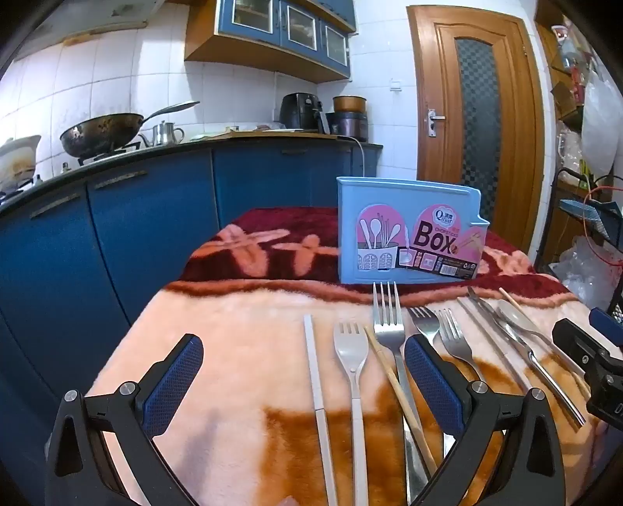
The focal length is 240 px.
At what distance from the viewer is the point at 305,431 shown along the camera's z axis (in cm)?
11.4

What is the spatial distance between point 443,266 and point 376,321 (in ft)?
0.394

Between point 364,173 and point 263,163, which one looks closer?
point 263,163

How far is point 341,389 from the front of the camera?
0.461 ft

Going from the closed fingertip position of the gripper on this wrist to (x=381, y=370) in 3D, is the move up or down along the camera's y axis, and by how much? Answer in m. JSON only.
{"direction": "down", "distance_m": 0.038}

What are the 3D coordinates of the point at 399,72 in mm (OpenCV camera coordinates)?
(614, -1285, 1113)

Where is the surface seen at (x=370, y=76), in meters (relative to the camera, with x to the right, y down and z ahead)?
(0.443, -1.323, 1.246)

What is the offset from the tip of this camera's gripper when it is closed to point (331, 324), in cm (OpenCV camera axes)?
(2.1, 1.3, 6.6)

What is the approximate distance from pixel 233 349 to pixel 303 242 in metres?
0.217

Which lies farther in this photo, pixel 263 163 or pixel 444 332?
pixel 263 163

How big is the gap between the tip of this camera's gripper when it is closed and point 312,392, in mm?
47

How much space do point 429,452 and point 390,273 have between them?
0.188m

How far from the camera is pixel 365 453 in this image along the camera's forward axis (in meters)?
0.096

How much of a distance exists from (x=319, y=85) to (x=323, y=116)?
70.4 cm

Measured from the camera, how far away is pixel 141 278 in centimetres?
55.2

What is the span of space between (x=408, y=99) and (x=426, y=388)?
1697 mm

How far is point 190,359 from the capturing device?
0.090 meters

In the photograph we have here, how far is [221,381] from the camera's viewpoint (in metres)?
0.145

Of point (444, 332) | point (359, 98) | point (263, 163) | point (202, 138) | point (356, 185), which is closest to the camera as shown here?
point (444, 332)

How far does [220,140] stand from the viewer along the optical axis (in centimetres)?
60.5

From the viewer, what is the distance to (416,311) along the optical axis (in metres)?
0.198

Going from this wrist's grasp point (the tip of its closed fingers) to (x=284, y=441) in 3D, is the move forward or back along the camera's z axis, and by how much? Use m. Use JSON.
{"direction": "back", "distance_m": 0.022}

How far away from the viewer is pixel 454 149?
43.34 inches

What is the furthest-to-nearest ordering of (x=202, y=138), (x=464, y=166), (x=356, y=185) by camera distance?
1. (x=464, y=166)
2. (x=202, y=138)
3. (x=356, y=185)

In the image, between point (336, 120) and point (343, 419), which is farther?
point (336, 120)

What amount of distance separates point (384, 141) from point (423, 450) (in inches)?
67.06

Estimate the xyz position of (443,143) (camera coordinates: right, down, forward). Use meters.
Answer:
(0.810, -0.730, 1.120)
